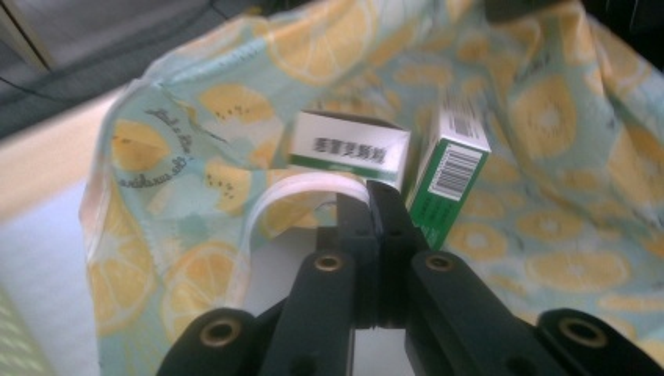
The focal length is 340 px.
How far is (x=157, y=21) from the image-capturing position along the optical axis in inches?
58.48

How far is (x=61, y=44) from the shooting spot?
131.8 cm

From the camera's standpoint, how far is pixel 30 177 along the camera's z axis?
0.31 metres

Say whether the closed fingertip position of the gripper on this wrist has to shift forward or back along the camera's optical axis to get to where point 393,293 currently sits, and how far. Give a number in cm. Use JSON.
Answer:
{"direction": "back", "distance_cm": 3.2}

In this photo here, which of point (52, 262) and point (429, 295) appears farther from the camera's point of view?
point (52, 262)

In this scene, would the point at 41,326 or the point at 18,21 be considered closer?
the point at 41,326

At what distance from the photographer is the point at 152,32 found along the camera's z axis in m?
1.45

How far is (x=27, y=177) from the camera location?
1.012ft

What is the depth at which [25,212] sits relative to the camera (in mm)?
278

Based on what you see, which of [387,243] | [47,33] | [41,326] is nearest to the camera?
[387,243]

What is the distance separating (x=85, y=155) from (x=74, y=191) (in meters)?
0.06

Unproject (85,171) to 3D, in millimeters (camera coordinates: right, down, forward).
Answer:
(-235, -16, 321)

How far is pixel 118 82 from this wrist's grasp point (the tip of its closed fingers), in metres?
1.46

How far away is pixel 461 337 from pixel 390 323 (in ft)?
0.10

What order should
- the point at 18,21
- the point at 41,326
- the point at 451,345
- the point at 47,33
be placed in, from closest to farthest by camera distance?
the point at 451,345 < the point at 41,326 < the point at 18,21 < the point at 47,33

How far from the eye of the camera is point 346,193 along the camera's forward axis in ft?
0.38

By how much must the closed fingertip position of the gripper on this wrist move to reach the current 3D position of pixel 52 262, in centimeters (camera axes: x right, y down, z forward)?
(-22.5, 5.0, 14.6)

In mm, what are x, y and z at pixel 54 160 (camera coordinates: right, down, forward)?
(-267, -27, 323)

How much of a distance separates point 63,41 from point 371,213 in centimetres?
173.4

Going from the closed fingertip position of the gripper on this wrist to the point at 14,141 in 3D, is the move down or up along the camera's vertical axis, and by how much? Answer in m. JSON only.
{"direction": "up", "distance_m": 0.053}

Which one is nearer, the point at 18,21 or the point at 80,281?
the point at 80,281

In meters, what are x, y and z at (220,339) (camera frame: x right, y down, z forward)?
(-0.019, 0.026, 0.058)

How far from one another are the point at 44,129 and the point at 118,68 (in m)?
1.16

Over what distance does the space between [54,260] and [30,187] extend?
9.1 centimetres

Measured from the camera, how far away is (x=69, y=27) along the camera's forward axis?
4.504 feet

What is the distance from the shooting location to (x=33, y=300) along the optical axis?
24.5 cm

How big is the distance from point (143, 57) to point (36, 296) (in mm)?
1374
